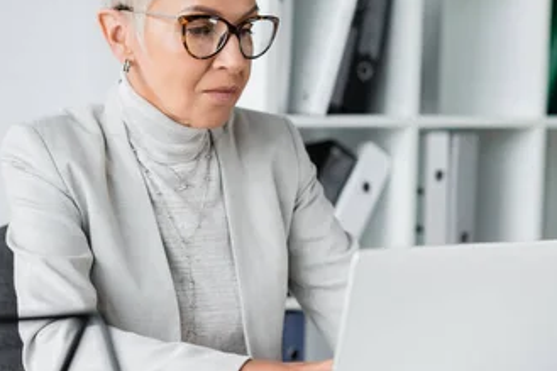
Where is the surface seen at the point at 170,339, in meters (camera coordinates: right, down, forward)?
(-0.15, 0.22, 1.71)

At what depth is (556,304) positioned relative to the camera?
4.01 feet

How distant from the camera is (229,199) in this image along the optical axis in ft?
5.97

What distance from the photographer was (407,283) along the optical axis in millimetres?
1087

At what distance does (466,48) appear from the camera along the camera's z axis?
9.98ft

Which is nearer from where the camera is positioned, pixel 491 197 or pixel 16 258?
pixel 16 258

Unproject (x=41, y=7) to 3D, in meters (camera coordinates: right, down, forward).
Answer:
(-0.52, -0.39, 2.63)

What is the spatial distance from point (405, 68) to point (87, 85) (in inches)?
28.2

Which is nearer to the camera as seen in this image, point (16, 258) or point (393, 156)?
point (16, 258)

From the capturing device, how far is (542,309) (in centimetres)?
121

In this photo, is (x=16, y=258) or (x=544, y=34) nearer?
(x=16, y=258)

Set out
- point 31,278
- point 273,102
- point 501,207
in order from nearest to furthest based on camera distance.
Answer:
point 31,278
point 273,102
point 501,207

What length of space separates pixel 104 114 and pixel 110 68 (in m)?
0.91

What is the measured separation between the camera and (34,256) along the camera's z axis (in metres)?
1.58

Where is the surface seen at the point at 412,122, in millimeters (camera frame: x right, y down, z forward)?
(300, -140, 2746)

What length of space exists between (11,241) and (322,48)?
1184 millimetres

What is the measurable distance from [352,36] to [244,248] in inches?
39.2

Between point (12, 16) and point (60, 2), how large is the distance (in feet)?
0.38

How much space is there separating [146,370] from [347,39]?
4.59ft

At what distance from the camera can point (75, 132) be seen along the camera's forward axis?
176 centimetres

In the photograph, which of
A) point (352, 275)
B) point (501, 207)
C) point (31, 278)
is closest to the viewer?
point (352, 275)

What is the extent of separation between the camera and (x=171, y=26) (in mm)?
1736

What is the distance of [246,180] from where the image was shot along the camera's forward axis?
1.86 meters
